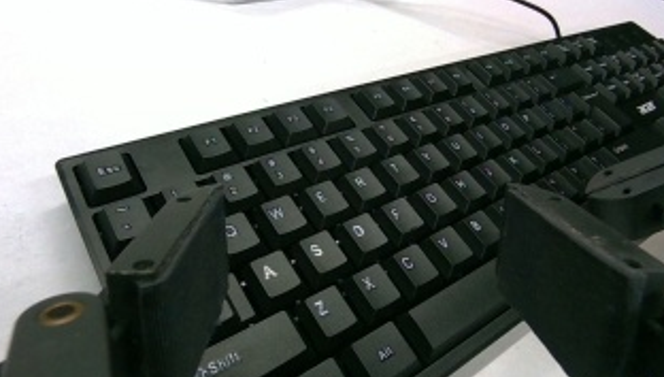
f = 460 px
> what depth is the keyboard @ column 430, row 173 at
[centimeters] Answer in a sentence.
Along the camera's viewing axis, the keyboard @ column 430, row 173 is 19.4 cm out.
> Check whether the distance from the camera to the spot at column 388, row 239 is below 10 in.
yes
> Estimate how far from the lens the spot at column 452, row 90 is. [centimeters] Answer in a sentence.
The spot at column 452, row 90 has a depth from the camera of 24.1 cm.
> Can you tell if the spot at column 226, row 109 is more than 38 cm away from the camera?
no
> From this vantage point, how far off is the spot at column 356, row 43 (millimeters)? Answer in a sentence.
The camera is separated from the spot at column 356, row 43 by 286 mm.
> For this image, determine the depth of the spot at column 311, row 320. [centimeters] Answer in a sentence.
The range from the camera to the spot at column 311, row 320 is 14.2 cm.
